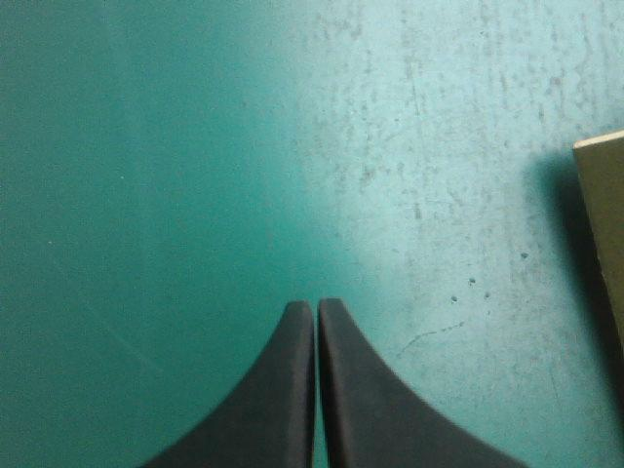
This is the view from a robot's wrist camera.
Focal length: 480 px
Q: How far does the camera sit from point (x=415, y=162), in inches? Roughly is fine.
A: Roughly 10 in from the viewpoint.
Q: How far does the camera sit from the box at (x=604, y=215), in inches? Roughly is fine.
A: Roughly 9 in from the viewpoint.
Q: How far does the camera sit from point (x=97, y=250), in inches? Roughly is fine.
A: Roughly 10 in from the viewpoint.
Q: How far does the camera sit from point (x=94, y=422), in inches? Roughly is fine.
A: Roughly 10 in from the viewpoint.
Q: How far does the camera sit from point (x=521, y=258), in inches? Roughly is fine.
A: Roughly 10 in from the viewpoint.
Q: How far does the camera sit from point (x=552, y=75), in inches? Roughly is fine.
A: Roughly 10 in from the viewpoint.
